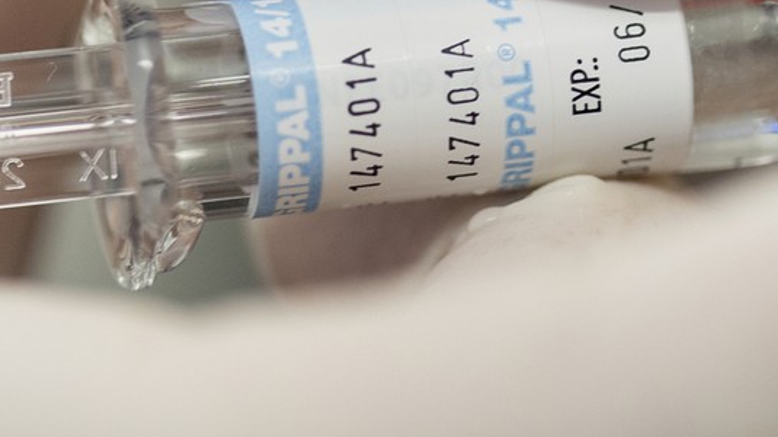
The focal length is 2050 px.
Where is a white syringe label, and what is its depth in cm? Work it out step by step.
Pixel: (461, 86)
Opposite edges: (255, 100), (688, 77)
Size in pixels = sqrt((688 - 255)**2 + (100 - 77)**2) = 434 px
Physical size ~ 1.8 cm
Distance from the camera = focal length * physical size / size in pixels = 2050 * 1.8 / 434 = 8.5 cm
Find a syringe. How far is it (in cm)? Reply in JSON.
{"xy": [390, 96], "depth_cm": 8.4}
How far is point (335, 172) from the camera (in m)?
0.085
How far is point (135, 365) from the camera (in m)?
0.065
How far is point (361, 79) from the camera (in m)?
0.084
